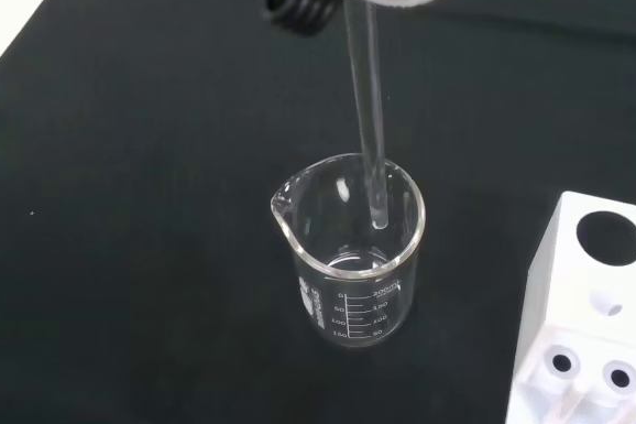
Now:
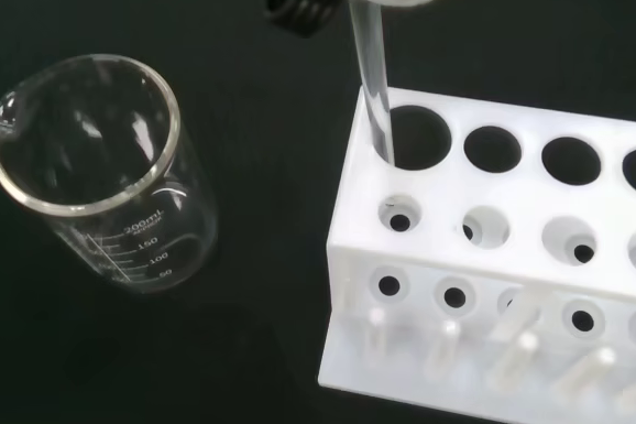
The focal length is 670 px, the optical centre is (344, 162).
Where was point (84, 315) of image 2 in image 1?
[303, 362]
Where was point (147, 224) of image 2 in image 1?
[388, 290]
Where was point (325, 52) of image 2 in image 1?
[494, 155]
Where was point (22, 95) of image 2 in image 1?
[299, 181]
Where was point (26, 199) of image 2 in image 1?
[314, 263]
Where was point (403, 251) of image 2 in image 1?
[608, 334]
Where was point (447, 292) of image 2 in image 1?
[613, 373]
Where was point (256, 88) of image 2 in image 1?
[436, 182]
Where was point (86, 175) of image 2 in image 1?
[319, 245]
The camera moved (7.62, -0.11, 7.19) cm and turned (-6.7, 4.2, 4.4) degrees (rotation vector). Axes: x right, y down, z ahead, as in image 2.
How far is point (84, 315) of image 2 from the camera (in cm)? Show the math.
In image 1: (303, 362)
Lens distortion: small
With the camera's turn undone = (303, 362) rotated by (6.7, -4.2, -4.4) degrees = (267, 285)
Disparity in x = 267 - 84 = 183 px
Pixels from centre = 267 - 344 = -77 px
Depth = (focal length · move right - pixels from centre · move ahead) / disparity = (670 · 7.62 - (-77) · 7.19) / 183 = (5105.4 - (-553.63)) / 183 = 5659.03 / 183 = 30.9 cm
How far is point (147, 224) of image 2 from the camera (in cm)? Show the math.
In image 1: (388, 290)
Lens distortion: small
With the camera's turn undone = (388, 290) rotated by (6.7, -4.2, -4.4) degrees = (345, 208)
Disparity in x = 345 - 147 = 198 px
Pixels from centre = 345 - 344 = 1 px
Depth = (focal length · move right - pixels from centre · move ahead) / disparity = (670 · 7.62 - 1 · 7.19) / 198 = (5105.4 - 7.19) / 198 = 5098.21 / 198 = 25.7 cm
